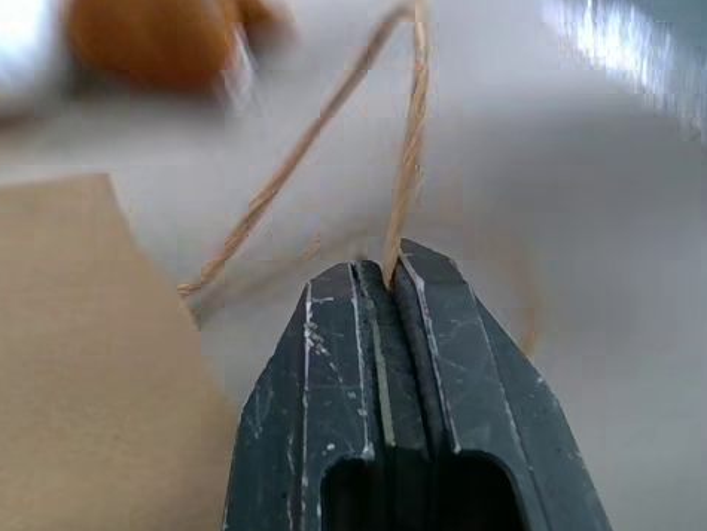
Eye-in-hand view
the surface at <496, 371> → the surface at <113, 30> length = 9 inches
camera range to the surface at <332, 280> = 3 inches
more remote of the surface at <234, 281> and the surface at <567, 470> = The surface at <234, 281>
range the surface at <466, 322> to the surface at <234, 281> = 4 inches
